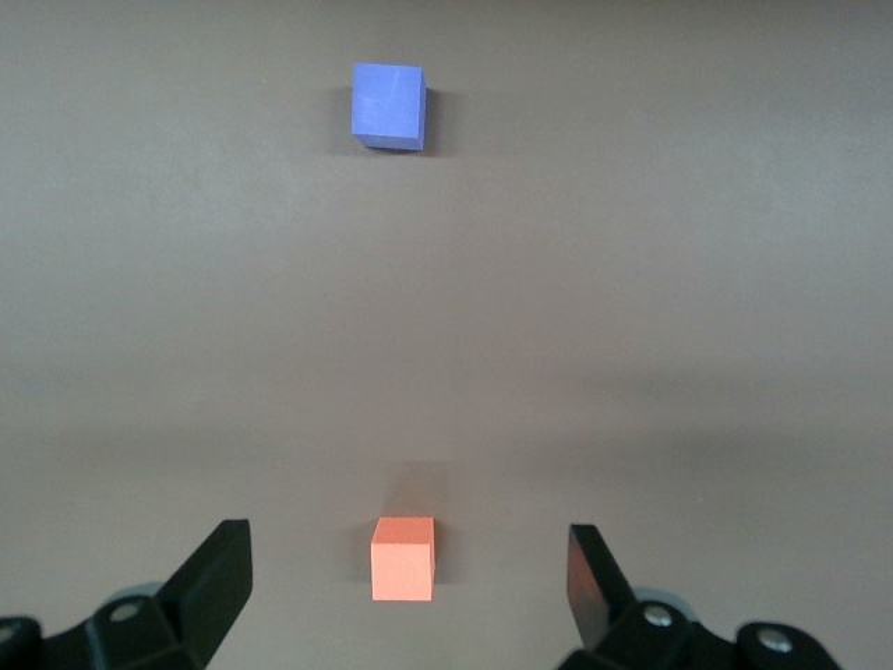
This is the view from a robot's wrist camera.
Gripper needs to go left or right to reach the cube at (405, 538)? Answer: Left, I think.
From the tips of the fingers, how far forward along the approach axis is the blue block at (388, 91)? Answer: 34 centimeters in the pointing direction.
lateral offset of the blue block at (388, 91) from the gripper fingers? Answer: Maybe 4 centimeters left.
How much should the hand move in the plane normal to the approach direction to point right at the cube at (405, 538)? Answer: Go 3 centimeters left and 19 centimeters down.
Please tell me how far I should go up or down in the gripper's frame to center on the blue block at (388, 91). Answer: It's 24 centimeters up in the gripper's frame.
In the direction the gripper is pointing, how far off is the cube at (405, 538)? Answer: Roughly 38 centimeters ahead of the tips.
